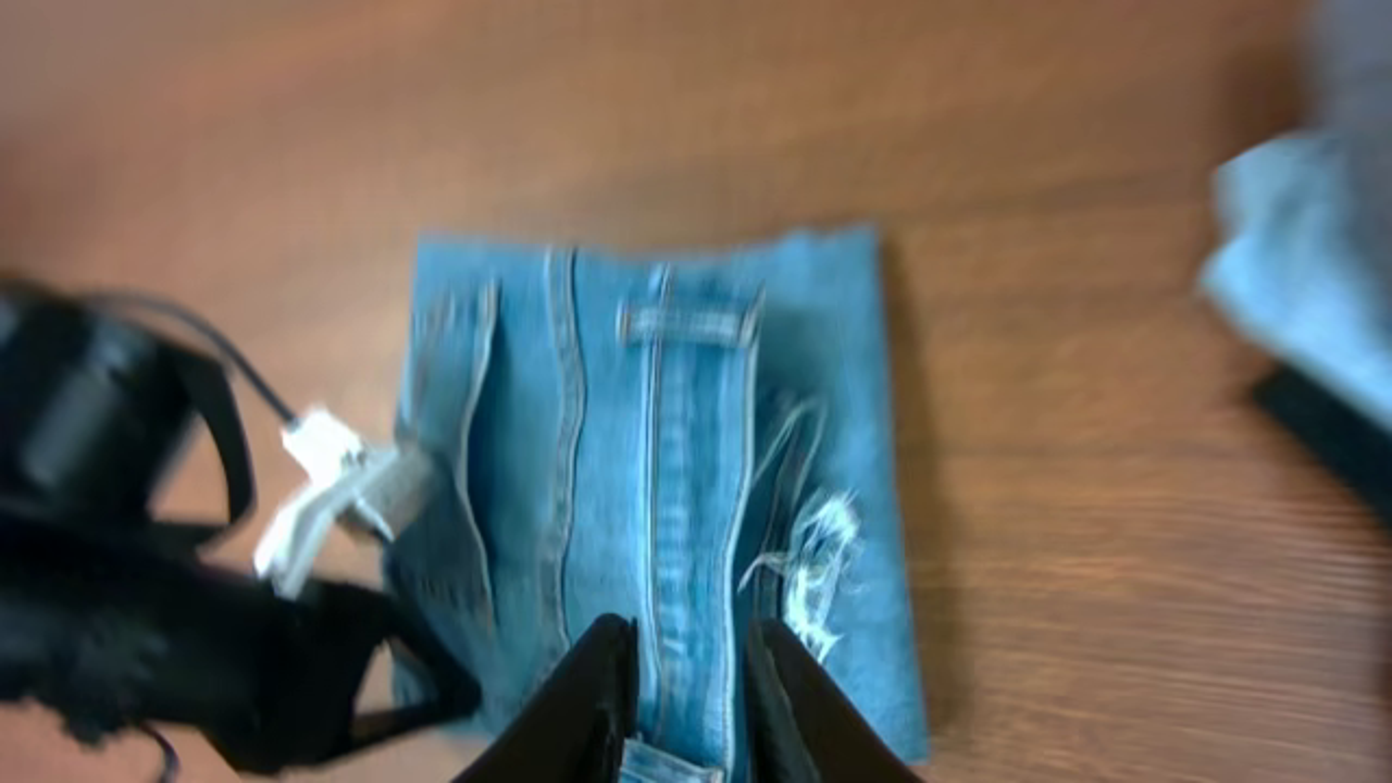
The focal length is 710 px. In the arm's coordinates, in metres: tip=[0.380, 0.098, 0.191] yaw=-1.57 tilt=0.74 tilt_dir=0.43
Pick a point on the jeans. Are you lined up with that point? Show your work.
Jeans: at (644, 392)
Going straight down, the gripper lands at: (871, 591)
Gap right in the image ≈ -0.088 m
Gap up in the image ≈ 0.080 m
Image right, in the arm's axes = (cos(yaw), sin(yaw)) = (cos(-1.57), sin(-1.57)) = (0.001, -1.000)
Image up, in the arm's axes = (-sin(yaw), cos(yaw)) = (1.000, 0.001)
Move = gap right × image right + gap up × image up = -0.088 × (0.001, -1.000) + 0.080 × (1.000, 0.001) = (0.080, 0.088) m
Goal = tip + move = (0.380, 0.098) + (0.080, 0.088) = (0.460, 0.186) m
Length of the move = √(0.080² + 0.088²) = 0.119 m
Lined up (within 0.02 m)? 0.119 ≥ 0.02, so no
